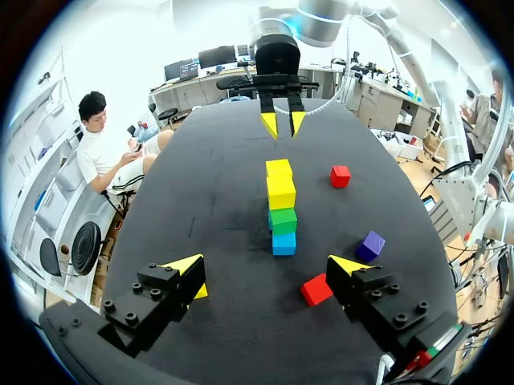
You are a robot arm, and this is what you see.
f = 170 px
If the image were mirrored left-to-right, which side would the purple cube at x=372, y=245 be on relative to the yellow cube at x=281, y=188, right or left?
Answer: left
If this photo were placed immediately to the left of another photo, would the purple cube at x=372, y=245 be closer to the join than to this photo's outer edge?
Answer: yes
